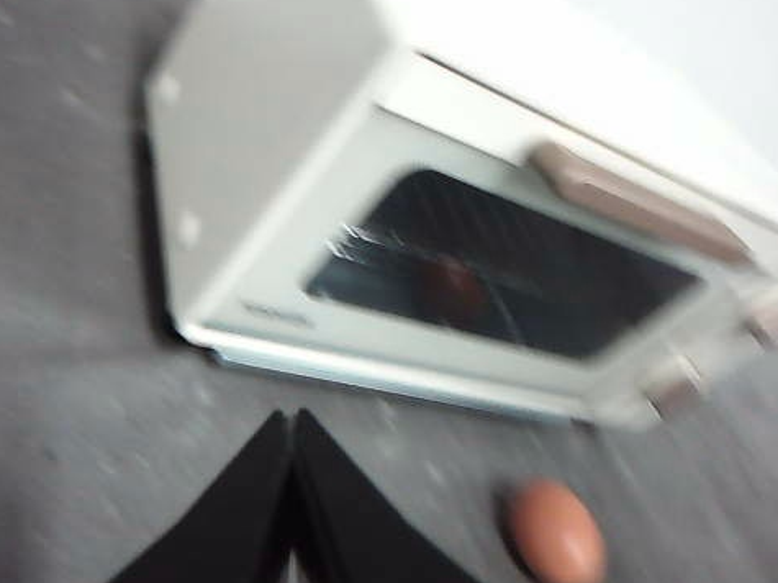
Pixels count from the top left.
Pointing the fingers straight at the egg at 554,533 calls for a shift of 5.4 inches to the right and 8.2 inches down.
From the end effector fingertips to the handle at 583,184 it is 7.9 inches.
The axial distance from the jaws to the egg at 554,533 is 8.5 inches.
